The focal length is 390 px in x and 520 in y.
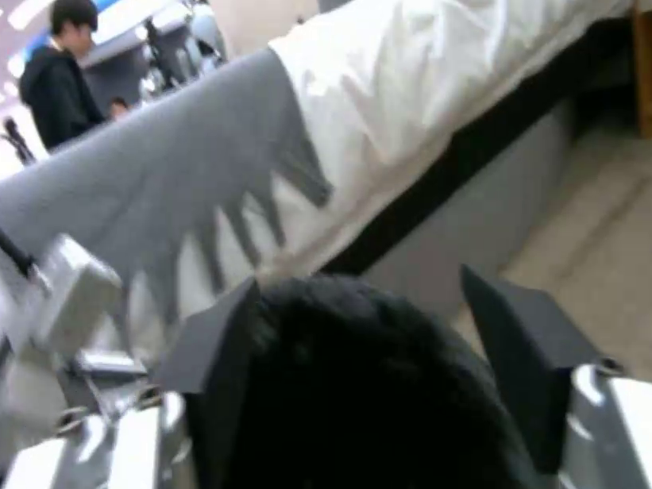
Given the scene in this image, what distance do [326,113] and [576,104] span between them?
3.536 ft

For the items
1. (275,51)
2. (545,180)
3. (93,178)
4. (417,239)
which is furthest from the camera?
(545,180)

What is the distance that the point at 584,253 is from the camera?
86.3 centimetres

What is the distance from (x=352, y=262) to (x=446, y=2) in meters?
0.430

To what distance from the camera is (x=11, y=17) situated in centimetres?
385.3

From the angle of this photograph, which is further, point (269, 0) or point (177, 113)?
point (269, 0)

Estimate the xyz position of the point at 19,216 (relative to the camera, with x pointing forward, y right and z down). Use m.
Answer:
(0.510, -0.399, -0.028)

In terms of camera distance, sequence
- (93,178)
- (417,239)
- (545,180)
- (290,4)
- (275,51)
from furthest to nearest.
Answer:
(290,4), (545,180), (417,239), (275,51), (93,178)

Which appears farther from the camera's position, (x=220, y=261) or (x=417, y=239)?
(x=417, y=239)

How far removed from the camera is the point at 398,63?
0.707 meters

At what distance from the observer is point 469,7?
798 mm

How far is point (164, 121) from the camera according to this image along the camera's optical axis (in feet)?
1.845

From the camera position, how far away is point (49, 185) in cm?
52.5

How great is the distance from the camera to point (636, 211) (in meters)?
0.896

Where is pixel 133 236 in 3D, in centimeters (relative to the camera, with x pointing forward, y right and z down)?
(53.5, -26.4, -0.8)

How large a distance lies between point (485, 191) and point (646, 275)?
0.327 meters

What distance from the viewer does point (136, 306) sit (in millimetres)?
528

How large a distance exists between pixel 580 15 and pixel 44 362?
118.0 centimetres

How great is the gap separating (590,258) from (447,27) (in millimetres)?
489

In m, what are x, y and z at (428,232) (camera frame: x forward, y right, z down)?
(0.837, 0.220, -0.020)

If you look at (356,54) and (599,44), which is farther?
(599,44)

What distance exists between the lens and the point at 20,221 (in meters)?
0.509

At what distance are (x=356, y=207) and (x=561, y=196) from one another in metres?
0.725
